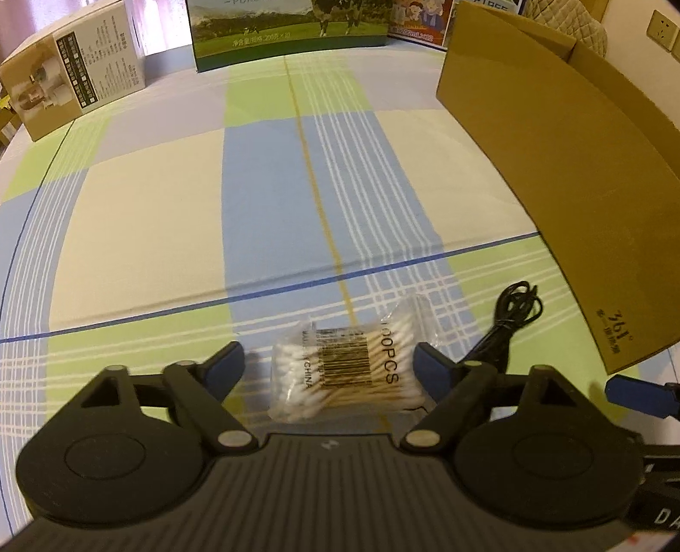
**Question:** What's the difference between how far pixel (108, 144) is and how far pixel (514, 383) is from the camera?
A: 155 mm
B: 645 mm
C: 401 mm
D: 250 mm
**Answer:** A

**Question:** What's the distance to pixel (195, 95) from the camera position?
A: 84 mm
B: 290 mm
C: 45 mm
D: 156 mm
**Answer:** B

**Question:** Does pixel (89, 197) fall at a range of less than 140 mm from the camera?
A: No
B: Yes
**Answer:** A

